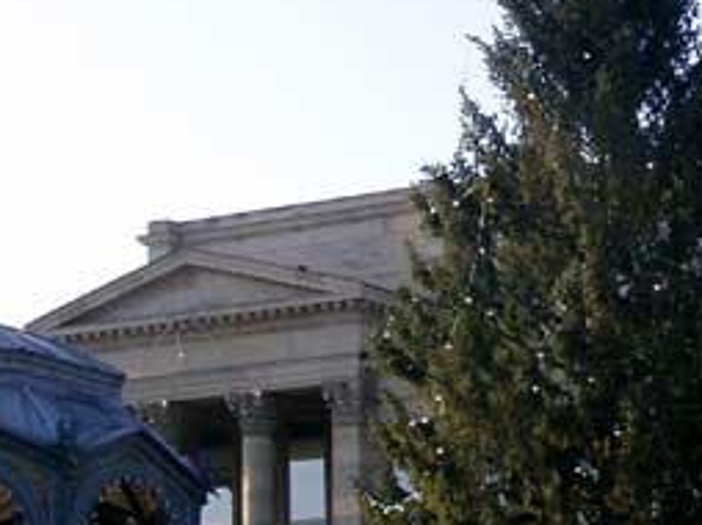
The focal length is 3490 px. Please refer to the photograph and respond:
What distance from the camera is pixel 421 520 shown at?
202ft

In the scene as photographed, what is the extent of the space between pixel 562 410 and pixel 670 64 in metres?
6.40

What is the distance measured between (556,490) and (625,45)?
7.70 m

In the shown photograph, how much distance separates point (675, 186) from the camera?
58.9 meters

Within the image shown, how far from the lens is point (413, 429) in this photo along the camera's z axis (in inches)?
2429

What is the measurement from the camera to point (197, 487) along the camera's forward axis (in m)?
59.9

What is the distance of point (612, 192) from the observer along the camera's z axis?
2304 inches

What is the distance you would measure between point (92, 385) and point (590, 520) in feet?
28.6

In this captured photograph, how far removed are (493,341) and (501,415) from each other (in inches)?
50.9

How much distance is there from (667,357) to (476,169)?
533 centimetres

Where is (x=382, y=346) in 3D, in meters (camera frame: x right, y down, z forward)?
(0.56, 1.49, 61.90)

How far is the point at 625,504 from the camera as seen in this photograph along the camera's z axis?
5857cm

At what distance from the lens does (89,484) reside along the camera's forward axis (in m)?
56.6

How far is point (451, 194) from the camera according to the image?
2397 inches

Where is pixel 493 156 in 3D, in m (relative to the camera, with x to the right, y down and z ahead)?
(2.46, -1.84, 60.43)

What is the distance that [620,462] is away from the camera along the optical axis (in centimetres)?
5837

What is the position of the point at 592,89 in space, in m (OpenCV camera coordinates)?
(4.12, -2.95, 59.50)

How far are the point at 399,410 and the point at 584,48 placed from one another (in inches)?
292
